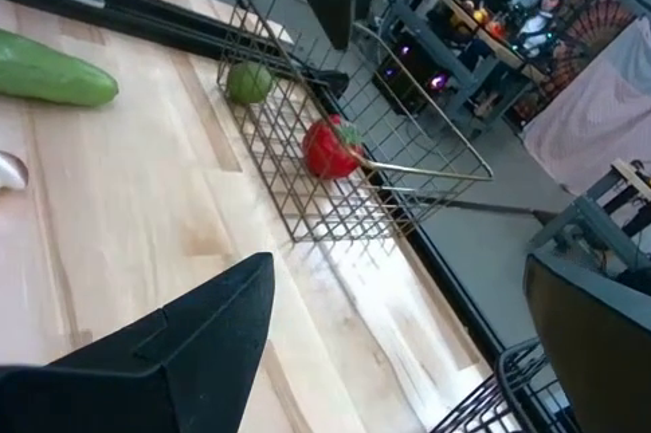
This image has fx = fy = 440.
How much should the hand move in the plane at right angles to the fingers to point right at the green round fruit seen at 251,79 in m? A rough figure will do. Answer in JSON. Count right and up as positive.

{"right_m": -0.15, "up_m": 0.01}

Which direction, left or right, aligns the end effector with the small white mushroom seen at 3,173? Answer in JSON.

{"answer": "left"}

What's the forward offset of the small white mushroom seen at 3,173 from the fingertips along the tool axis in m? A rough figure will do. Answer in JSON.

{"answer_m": 0.16}

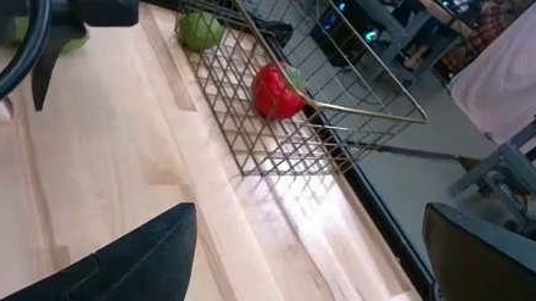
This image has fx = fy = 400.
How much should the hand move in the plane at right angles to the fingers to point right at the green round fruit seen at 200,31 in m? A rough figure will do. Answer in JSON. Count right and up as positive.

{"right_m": -0.11, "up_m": 0.03}

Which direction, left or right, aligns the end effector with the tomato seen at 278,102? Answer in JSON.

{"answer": "left"}

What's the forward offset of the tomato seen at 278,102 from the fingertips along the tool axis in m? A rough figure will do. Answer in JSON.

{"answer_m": 0.36}

